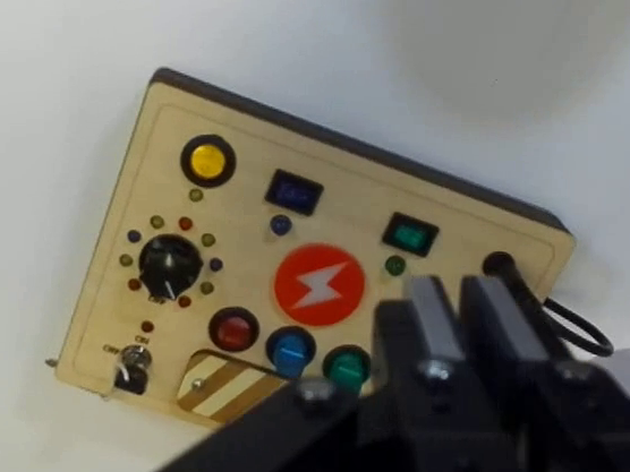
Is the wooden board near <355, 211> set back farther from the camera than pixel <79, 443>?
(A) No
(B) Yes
(A) No
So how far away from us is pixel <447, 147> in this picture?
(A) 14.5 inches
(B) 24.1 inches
(A) 14.5 inches
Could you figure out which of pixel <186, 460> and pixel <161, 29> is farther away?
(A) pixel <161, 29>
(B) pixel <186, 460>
(A) pixel <161, 29>
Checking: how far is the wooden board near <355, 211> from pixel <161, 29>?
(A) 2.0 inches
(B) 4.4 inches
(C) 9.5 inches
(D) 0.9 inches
(B) 4.4 inches
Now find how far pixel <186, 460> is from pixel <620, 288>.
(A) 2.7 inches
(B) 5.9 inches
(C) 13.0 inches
(C) 13.0 inches
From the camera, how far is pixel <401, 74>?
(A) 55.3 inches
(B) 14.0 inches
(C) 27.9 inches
(B) 14.0 inches
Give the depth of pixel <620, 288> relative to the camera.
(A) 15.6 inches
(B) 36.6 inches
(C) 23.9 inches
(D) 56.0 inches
(A) 15.6 inches
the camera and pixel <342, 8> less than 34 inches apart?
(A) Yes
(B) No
(A) Yes
